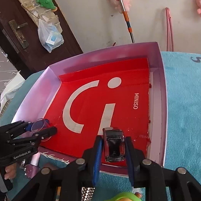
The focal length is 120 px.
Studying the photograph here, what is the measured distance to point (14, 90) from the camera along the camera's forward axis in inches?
25.91

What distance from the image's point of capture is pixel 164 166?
0.385 ft

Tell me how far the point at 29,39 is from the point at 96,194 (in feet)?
3.066

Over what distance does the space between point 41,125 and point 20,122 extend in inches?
2.49

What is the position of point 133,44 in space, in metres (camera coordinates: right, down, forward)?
(0.064, -0.116, 0.215)

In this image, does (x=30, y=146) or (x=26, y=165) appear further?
(x=26, y=165)

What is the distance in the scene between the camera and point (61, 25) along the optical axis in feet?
3.410

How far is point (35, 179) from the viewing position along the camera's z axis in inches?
2.04

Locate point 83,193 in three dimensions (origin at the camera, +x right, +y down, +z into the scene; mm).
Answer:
(-26, 121, 117)

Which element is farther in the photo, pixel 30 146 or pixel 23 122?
pixel 23 122

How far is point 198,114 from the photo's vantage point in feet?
0.451

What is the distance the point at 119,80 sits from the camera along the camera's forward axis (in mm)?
250

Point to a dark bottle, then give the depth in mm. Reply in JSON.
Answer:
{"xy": [113, 145], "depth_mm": 115}

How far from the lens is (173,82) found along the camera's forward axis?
19.4 centimetres

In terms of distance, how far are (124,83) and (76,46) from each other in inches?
50.51

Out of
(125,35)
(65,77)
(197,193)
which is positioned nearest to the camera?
(197,193)

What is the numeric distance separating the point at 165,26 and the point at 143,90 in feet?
3.417

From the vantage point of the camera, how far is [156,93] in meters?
0.191
